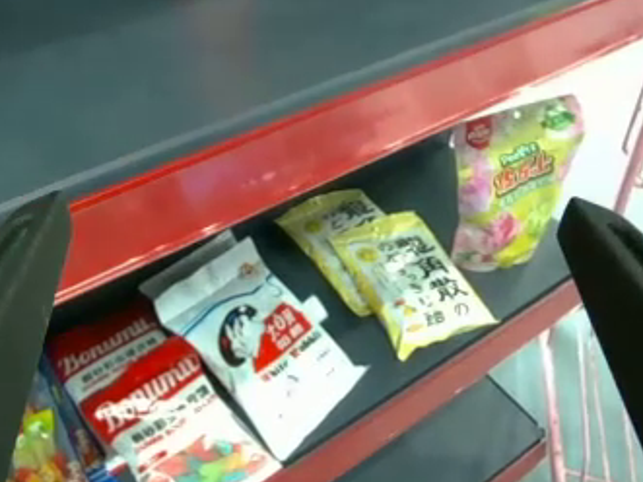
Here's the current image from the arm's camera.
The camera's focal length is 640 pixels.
Give me the depth of pixel (236,181). Give it in cm. 31.1cm, roughly.
Give me the depth of pixel (101,461). Give it in cm. 59.7cm, roughly.
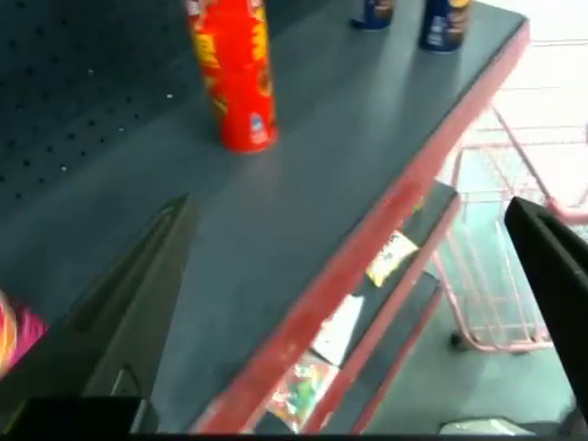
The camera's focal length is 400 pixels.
Give me the depth of the red can at (227,74). Give it in cm. 37.9cm, roughly.
Give me the depth of pixel (521,401). Give it in cm. 112.1cm, roughly.
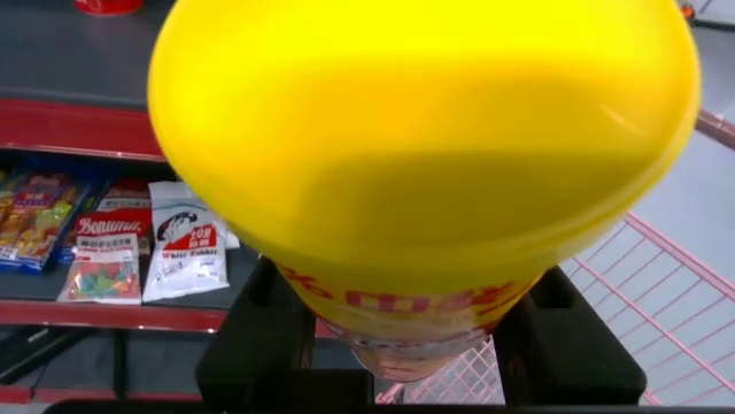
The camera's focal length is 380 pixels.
Give me the depth of pixel (151,216). Give it in cm. 68.1cm, roughly.
Give me the depth of pixel (93,262). Give it in cm. 63.8cm, roughly.
